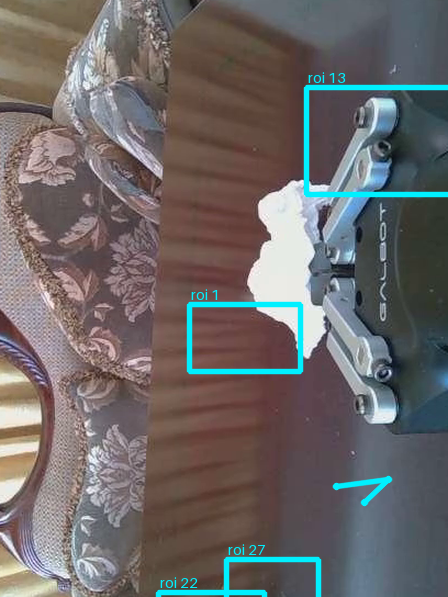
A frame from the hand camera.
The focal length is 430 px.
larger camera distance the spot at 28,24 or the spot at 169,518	the spot at 28,24
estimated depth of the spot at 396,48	193 mm
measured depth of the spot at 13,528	1456 mm
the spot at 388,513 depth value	188 mm
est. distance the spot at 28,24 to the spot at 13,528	2009 mm
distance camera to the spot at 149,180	958 mm
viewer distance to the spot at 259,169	279 mm
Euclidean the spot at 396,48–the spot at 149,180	817 mm
